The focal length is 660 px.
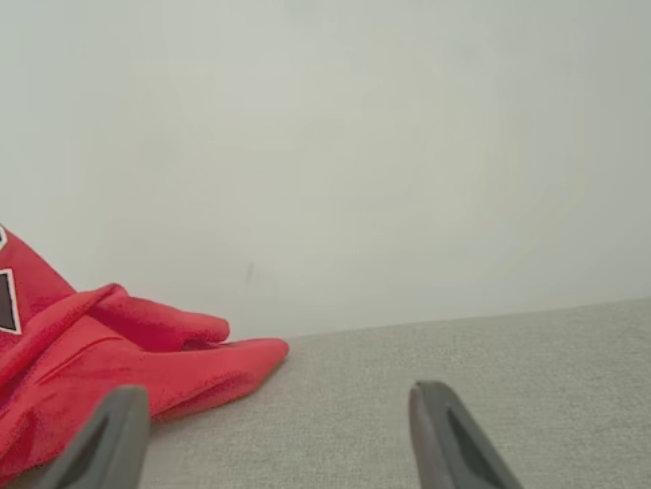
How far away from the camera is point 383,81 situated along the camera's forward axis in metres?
0.541

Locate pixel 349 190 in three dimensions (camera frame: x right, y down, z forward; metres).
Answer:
(0.020, -0.043, 0.565)

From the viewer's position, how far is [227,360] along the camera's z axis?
365 mm

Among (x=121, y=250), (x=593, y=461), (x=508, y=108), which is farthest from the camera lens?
(x=121, y=250)

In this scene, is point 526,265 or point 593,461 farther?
point 526,265

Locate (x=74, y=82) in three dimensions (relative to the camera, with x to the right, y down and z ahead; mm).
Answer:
(-202, -128, 561)

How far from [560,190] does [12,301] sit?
16.25 inches

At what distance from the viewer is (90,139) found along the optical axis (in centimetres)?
57.2

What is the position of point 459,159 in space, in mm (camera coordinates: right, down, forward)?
(106, -65, 551)

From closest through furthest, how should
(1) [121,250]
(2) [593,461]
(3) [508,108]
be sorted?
(2) [593,461] < (3) [508,108] < (1) [121,250]

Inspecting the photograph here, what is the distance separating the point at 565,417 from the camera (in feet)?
0.992

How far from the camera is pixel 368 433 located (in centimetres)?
30.9

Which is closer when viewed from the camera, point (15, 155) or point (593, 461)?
point (593, 461)

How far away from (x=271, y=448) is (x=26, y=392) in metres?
0.119

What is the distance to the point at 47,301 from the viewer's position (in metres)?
0.380

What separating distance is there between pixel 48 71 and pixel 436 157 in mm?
318

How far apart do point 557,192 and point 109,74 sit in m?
0.369

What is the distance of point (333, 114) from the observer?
55.1cm

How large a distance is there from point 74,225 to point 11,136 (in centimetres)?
8.6

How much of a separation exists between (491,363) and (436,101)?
247 millimetres

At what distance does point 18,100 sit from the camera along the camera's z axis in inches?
22.36

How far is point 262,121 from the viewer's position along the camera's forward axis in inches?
21.94

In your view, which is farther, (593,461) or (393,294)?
(393,294)
